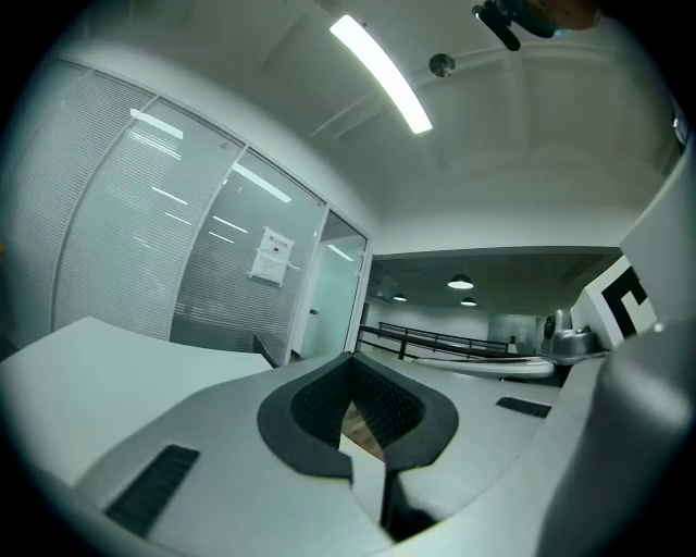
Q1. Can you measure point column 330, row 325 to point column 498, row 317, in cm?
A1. 654.0 centimeters.

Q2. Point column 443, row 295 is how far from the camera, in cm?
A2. 620.2 centimeters.

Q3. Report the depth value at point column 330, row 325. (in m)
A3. 2.645 meters.

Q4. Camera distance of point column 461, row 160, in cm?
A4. 203.1 centimeters.

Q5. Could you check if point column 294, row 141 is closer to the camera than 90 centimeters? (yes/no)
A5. No.

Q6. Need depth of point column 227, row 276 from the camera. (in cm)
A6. 123.8 centimeters.

